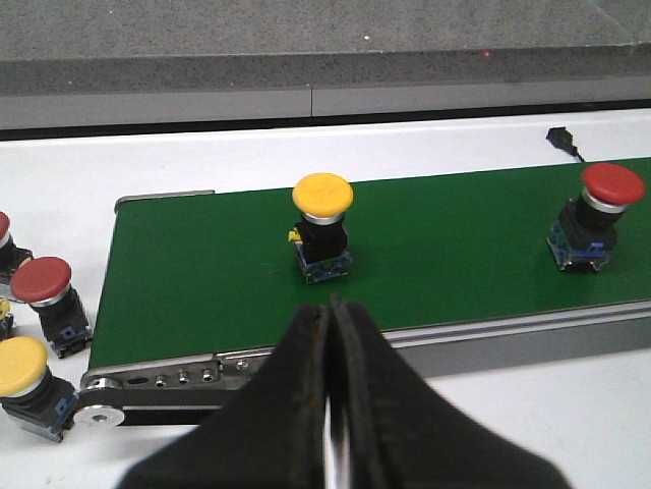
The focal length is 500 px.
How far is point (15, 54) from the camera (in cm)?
50.5
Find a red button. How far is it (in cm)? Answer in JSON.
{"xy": [42, 279], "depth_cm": 34.3}
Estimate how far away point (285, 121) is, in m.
0.603
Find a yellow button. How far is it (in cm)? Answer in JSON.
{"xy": [321, 196], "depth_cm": 30.6}
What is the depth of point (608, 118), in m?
0.639
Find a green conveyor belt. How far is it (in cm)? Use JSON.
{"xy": [204, 277], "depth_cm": 35.5}
